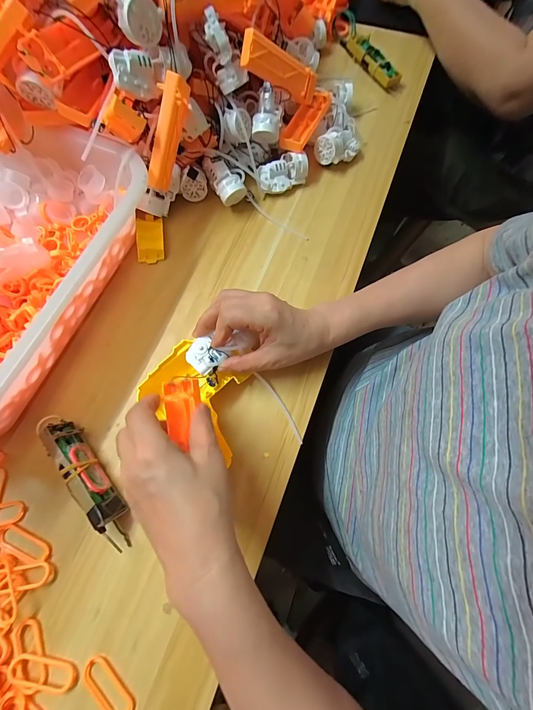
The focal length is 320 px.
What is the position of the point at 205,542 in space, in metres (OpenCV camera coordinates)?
(-0.038, 0.117, 0.197)

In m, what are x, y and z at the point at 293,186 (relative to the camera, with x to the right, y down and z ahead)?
(0.037, -0.235, 0.447)

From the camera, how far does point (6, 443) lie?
333mm

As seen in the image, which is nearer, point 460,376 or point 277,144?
point 460,376

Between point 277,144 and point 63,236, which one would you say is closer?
point 63,236

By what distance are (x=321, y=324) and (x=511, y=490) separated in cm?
20.3

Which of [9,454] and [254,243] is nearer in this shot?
[9,454]

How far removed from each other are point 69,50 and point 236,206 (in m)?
0.221

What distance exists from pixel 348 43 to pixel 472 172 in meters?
0.343

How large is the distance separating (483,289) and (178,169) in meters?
0.366

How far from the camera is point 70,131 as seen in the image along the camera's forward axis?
0.358 metres

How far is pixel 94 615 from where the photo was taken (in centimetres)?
28.9

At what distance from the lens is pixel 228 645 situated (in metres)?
0.184

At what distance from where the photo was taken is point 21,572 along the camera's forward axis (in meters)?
0.293

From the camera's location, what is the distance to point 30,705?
0.263 meters

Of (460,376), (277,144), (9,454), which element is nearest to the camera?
(460,376)

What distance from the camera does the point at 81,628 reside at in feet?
0.931

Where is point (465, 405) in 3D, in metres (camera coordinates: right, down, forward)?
(0.135, 0.035, 0.216)

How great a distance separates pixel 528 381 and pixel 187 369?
283mm

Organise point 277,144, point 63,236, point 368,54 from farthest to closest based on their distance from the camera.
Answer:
1. point 368,54
2. point 277,144
3. point 63,236

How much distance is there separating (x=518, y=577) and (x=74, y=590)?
0.350m

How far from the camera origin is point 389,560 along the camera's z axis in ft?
0.744

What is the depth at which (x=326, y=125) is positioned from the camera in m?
0.473
